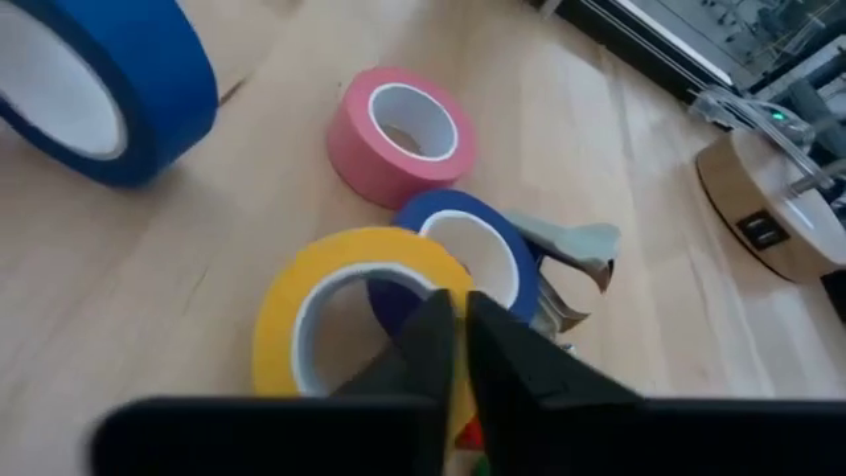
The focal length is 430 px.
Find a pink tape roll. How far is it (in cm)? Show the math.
Position in the image: (391, 99)
Edges: (337, 111), (463, 174)
Size in pixels = sqrt((463 - 337)**2 + (174 - 111)**2) = 141 px
Real size ~ 5.6 cm
Distance from the camera = focal length * real size / size in pixels = 430 * 5.6 / 141 = 17.1 cm
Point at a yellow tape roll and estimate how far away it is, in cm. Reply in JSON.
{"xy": [384, 253], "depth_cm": 10.7}
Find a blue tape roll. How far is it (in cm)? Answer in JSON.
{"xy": [110, 86], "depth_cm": 9.6}
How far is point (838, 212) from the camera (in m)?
0.443
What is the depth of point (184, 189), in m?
0.141
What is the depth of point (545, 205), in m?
0.235
